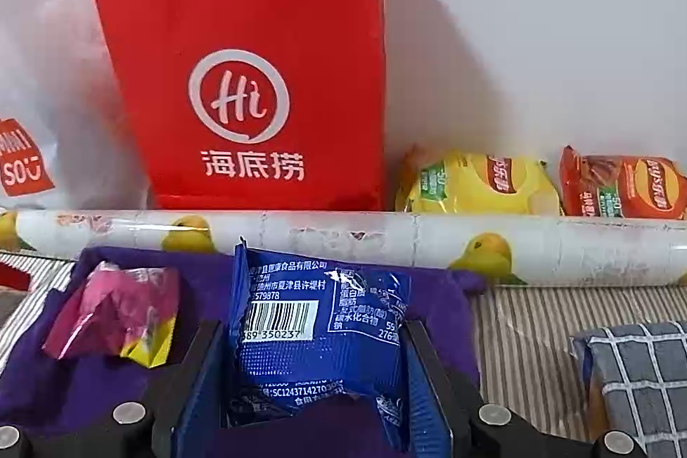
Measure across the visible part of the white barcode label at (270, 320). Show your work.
Real size ≈ 1.8 cm
Opposite edges: (244, 321), (315, 320)
Apparent size = √((315 − 244)² + (321 − 320)²) = 71 px
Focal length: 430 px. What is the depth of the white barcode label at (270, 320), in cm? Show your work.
Depth = focal length × real size ÷ apparent size = 430 × 1.8 ÷ 71 = 10.9 cm
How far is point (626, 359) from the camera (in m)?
0.240
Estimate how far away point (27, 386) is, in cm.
26.6
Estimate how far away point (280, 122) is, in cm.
34.1
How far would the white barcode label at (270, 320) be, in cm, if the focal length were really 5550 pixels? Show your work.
Depth = focal length × real size ÷ apparent size = 5550 × 1.8 ÷ 71 = 140.7 cm
